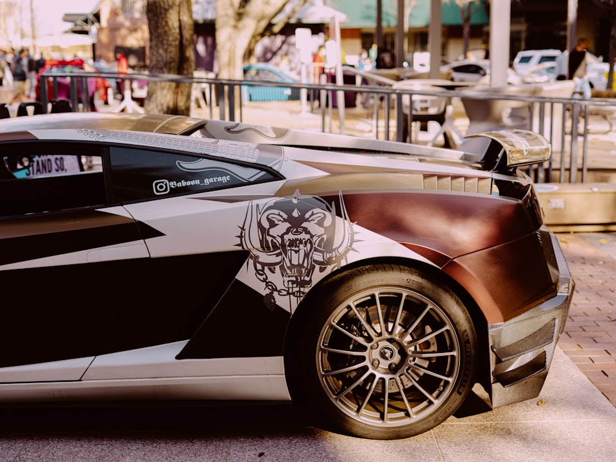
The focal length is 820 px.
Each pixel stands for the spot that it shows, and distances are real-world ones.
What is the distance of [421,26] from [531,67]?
18.3 metres

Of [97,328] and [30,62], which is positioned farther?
[30,62]

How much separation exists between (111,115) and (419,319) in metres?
1.89

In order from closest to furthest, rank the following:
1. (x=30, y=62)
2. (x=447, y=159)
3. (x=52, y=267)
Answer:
(x=52, y=267), (x=447, y=159), (x=30, y=62)

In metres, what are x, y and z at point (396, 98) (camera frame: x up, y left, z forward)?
(1.38, -0.93, 8.57)

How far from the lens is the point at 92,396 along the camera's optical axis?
3414mm

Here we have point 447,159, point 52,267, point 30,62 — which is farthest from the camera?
point 30,62

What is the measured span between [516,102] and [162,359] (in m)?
7.81

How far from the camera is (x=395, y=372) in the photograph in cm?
347

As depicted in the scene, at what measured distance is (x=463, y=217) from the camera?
344 cm

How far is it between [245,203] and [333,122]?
12.6m

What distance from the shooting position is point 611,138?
13434mm

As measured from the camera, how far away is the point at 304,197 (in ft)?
11.2

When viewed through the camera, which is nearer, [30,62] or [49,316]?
[49,316]

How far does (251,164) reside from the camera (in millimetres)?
3560

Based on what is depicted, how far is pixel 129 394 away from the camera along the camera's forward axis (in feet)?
11.2

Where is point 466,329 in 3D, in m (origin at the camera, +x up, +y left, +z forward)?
(-0.41, -0.66, 3.41)

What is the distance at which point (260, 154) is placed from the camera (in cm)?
366

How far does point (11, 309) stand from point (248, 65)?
2517 centimetres

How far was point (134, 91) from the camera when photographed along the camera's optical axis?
65.6 feet

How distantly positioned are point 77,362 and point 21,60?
27.7 metres

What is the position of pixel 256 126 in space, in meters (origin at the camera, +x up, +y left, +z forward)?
(0.58, 0.29, 4.58)
